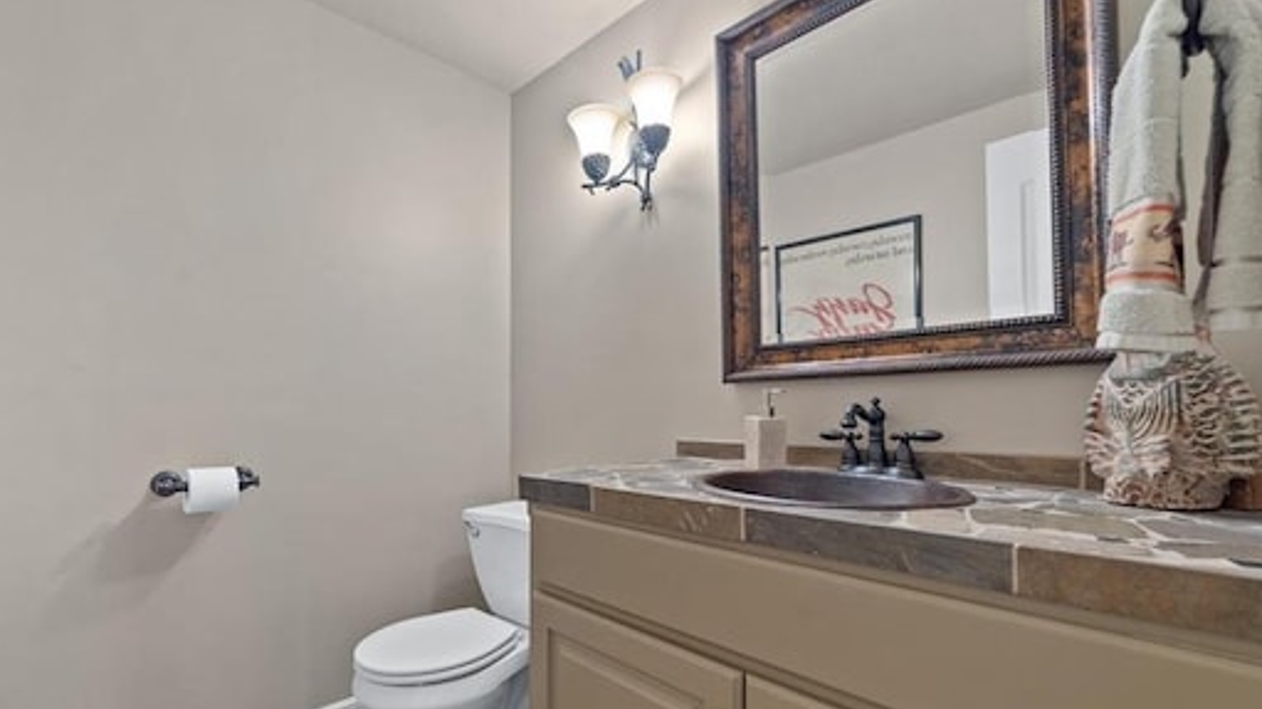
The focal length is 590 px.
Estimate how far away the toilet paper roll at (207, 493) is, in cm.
151.0
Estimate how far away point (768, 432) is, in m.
1.319
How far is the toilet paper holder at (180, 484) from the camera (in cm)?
148.7
